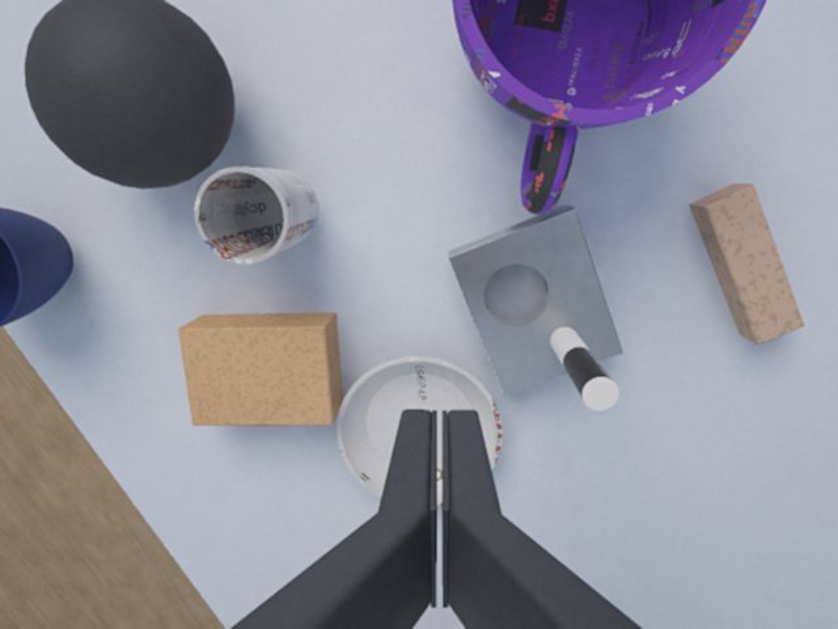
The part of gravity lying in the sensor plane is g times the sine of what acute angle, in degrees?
15
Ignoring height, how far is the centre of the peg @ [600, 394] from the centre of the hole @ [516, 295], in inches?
1.1
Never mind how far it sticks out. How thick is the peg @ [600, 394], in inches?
0.4
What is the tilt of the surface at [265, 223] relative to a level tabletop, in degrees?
0
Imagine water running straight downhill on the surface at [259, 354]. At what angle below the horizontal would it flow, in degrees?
0
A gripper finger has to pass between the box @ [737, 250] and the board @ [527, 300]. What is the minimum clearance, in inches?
1.8
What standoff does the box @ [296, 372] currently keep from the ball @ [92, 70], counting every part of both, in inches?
2.3
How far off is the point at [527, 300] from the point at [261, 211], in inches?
4.7
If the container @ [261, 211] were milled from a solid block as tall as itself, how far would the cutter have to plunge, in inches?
1.7
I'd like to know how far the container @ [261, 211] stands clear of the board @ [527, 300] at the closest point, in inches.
2.3
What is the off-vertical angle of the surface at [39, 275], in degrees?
4
